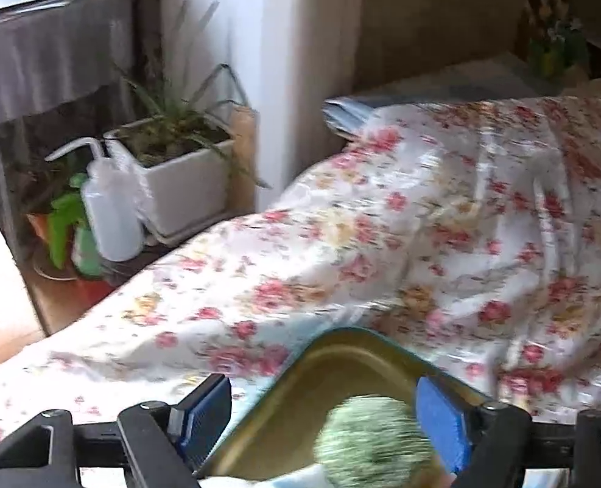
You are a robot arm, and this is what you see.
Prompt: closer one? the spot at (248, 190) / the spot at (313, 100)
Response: The spot at (313, 100).

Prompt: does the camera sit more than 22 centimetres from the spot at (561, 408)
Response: Yes.

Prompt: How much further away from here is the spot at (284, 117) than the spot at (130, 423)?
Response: Roughly 33.4 centimetres.

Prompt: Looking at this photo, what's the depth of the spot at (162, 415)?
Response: Roughly 10.2 centimetres.

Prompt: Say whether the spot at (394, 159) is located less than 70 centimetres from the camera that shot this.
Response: Yes.

